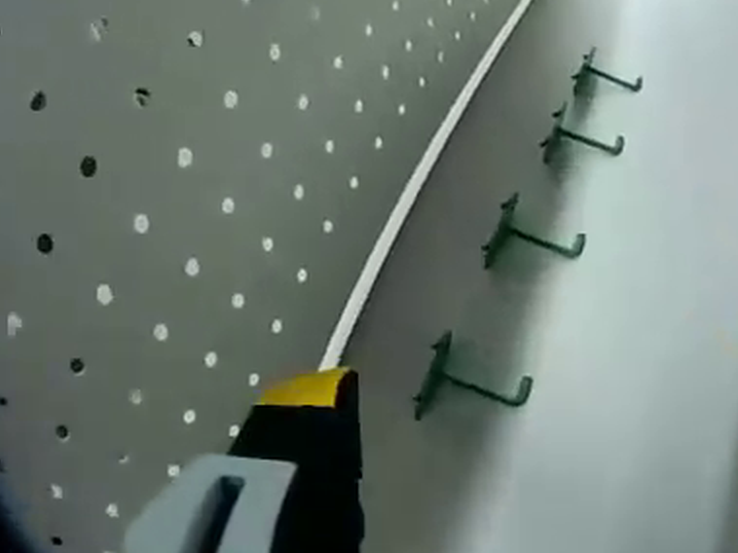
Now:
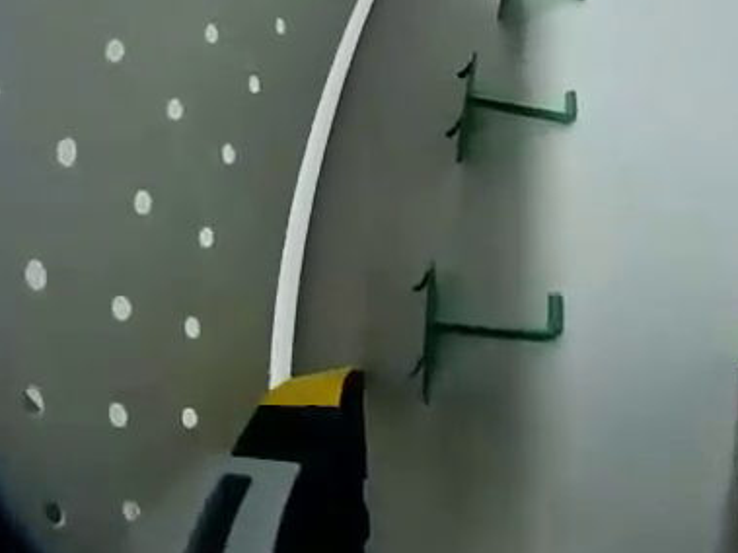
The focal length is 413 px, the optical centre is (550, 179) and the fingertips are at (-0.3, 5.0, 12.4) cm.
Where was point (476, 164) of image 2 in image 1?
[498, 274]
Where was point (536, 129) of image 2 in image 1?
[547, 260]
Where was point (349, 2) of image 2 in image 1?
[421, 145]
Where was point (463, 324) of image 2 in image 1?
[460, 379]
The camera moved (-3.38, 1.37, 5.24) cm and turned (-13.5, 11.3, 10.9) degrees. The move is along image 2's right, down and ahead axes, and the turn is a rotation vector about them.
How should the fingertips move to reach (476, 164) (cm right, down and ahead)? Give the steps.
Match in image 1: (498, 274)
Lens distortion: small
With the camera's turn undone = (498, 274) rotated by (13.5, -11.3, -10.9) degrees = (425, 193)
Parallax in x = 425 - 476 = -51 px
Pixels from centre = 425 - 550 = -125 px
Depth = (focal length * move right - pixels from centre * move ahead) / parallax = (413 * (-3.38) - (-125) * 5.24) / (-51) = (-1395.94 - (-655)) / (-51) = -740.94 / (-51) = 14.5 cm
Right of the camera = (x - centre x) * depth / focal length = (476 - 550) * 14.5 / 413 = -2.6 cm
Down from the camera = (y - centre y) * depth / focal length = (164 - 179) * 14.5 / 413 = -0.5 cm
From the fingertips = (right, down, depth) - fingertips = (-2.6, -0.5, 14.5) - (-0.3, 5.0, 12.4) = (-2.3, -5.5, 2.1) cm
Between the fingers? no
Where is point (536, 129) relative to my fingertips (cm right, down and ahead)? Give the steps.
Match in image 1: (547, 260)
Lens distortion: small
With the camera's turn undone = (547, 260) rotated by (13.5, -11.3, -10.9) degrees = (472, 169)
Parallax in x = 472 - 536 = -64 px
Pixels from centre = 472 - 550 = -78 px
Depth = (focal length * move right - pixels from centre * move ahead) / parallax = (413 * (-3.38) - (-78) * 5.24) / (-64) = (-1395.94 - (-408.72)) / (-64) = -987.22 / (-64) = 15.4 cm
Right of the camera = (x - centre x) * depth / focal length = (536 - 550) * 15.4 / 413 = -0.5 cm
Down from the camera = (y - centre y) * depth / focal length = (129 - 179) * 15.4 / 413 = -1.9 cm
From the fingertips = (right, down, depth) - fingertips = (-0.5, -1.9, 15.4) - (-0.3, 5.0, 12.4) = (-0.2, -6.9, 3.0) cm
Between the fingers? no
